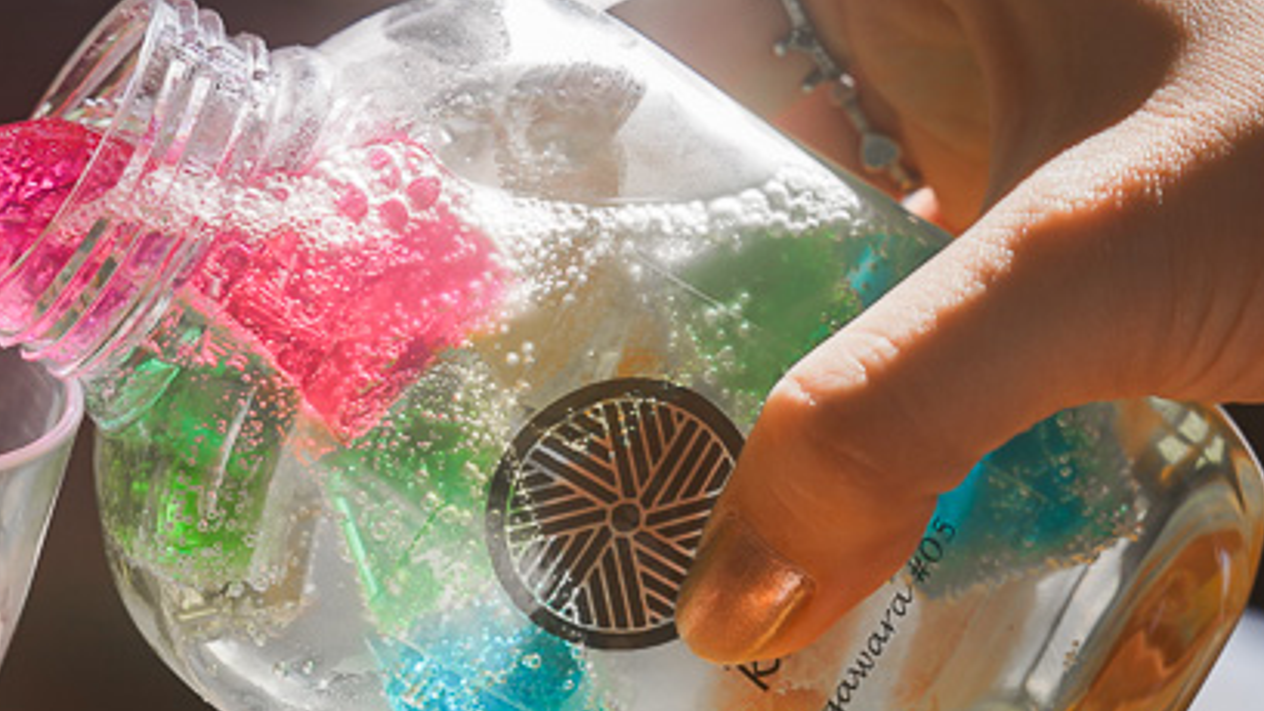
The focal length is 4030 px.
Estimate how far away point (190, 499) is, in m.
0.454
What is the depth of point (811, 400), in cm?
42.4
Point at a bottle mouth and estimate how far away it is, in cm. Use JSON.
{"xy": [137, 177], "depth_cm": 43.2}
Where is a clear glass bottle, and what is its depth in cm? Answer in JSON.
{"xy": [545, 477], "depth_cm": 44.1}
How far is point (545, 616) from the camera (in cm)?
44.2
